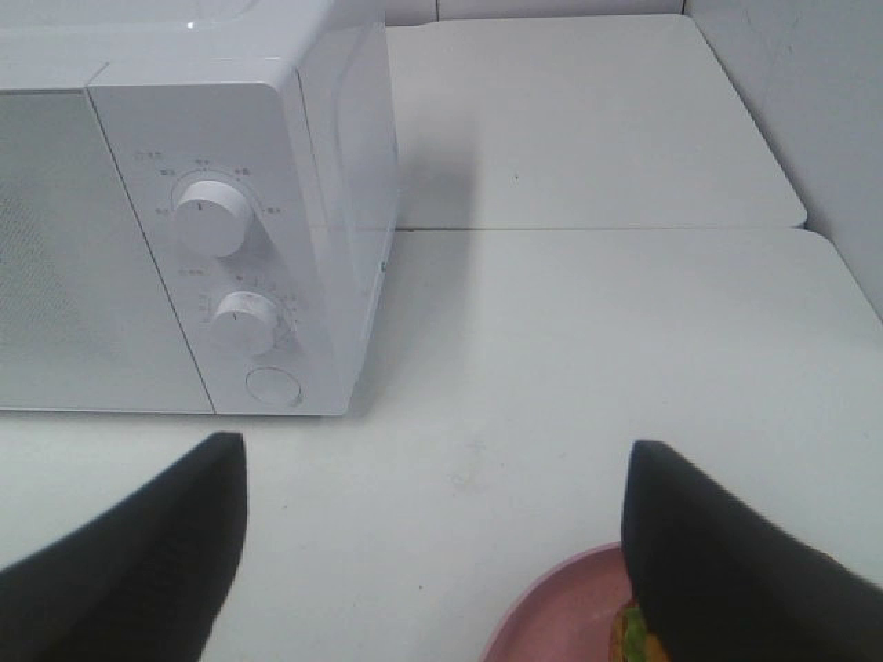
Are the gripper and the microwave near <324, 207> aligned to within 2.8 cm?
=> No.
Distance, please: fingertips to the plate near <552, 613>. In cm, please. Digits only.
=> 28.0
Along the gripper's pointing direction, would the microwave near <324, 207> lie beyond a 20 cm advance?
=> Yes.
